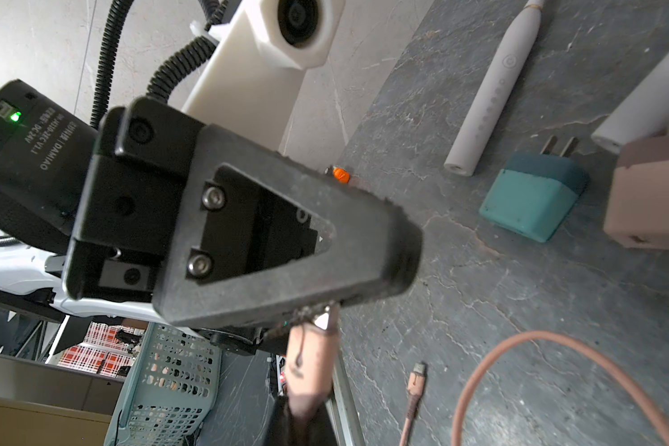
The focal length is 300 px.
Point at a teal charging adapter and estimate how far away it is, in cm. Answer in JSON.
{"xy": [540, 184], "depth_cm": 18.1}
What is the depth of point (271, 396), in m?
0.436
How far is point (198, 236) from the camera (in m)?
0.100
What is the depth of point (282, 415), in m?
0.083
